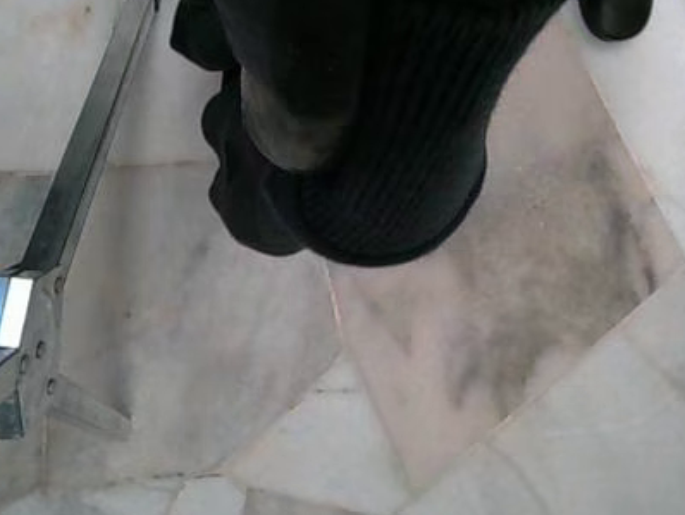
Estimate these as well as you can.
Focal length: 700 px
Depth reading at the marble floor at column 481, row 364?
(A) 708 mm (B) 340 mm (C) 1472 mm (D) 3061 mm
-> (A) 708 mm
Compare the depth of the spot at column 88, row 192 and the spot at column 532, row 402; which is closer to the camera?
(A) the spot at column 88, row 192 (B) the spot at column 532, row 402
-> (A) the spot at column 88, row 192
Distance from camera to the spot at column 549, row 126: does it exceed 400 mm?
(A) Yes (B) No
-> (A) Yes
What depth does the camera see the spot at column 493, row 304 at?
(A) 385 mm (B) 694 mm (C) 119 mm (D) 214 mm
-> (B) 694 mm
How far is the spot at column 126, row 193 from me, looking through this camera?
(A) 1726 mm (B) 1069 mm (C) 662 mm
-> (C) 662 mm
